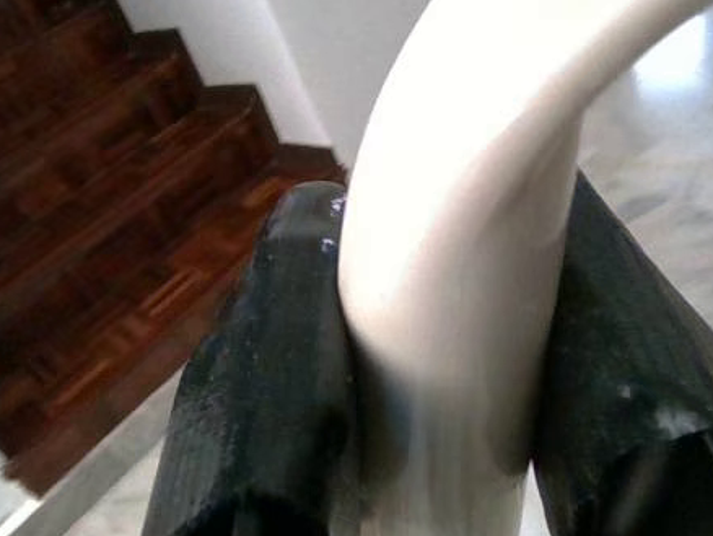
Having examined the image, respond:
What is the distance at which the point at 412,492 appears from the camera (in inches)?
2.89

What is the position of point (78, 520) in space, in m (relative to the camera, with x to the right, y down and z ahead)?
(-0.461, 0.417, 1.120)

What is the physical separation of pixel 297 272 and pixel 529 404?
2.7cm

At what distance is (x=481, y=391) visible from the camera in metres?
0.064

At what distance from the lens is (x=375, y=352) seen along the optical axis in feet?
0.209

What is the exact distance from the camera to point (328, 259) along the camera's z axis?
0.225 feet

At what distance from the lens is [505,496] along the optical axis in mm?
77

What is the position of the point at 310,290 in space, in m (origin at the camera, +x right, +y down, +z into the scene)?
(-0.005, 0.002, 0.065)

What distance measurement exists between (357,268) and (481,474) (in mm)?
28

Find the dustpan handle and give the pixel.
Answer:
(520, 113)

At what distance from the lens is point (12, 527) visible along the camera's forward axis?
1053mm

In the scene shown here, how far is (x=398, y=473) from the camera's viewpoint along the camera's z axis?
7.2cm

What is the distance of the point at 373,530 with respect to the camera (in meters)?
0.079
